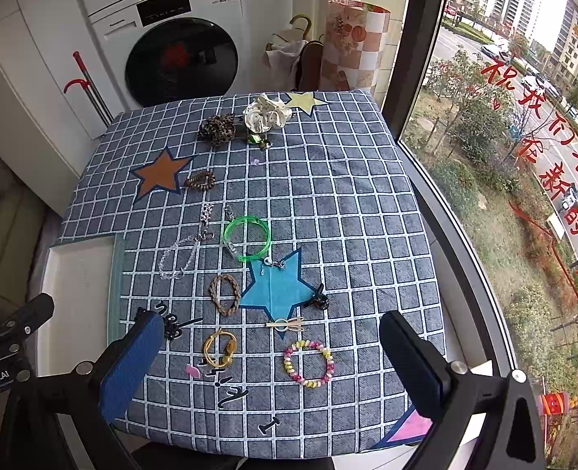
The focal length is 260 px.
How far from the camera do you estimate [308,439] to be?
271mm

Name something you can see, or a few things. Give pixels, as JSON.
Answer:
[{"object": "window", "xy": [526, 165]}, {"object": "pastel bead bracelet", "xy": [309, 362]}, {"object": "gold ring bracelet", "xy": [219, 348]}, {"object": "green bangle", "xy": [247, 238]}, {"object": "braided brown bracelet", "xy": [224, 294]}]

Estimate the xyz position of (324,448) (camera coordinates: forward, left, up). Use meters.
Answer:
(0.264, -0.057, -0.299)

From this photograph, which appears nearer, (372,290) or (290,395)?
(290,395)

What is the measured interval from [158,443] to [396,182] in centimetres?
62.6

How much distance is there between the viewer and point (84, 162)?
84.6 cm

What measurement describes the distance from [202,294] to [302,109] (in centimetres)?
47.6

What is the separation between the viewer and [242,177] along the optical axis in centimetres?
46.8

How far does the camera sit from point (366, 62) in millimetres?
599

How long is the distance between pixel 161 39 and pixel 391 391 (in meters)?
1.247

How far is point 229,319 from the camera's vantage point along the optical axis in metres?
0.351

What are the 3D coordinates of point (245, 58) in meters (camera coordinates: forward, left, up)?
(0.937, 0.177, 0.793)

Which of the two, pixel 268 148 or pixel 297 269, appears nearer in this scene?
pixel 297 269

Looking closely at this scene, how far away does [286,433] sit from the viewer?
0.903ft

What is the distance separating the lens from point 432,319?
34.7cm

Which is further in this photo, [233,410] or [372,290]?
[372,290]

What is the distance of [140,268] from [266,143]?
0.344m

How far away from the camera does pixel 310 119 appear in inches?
21.74
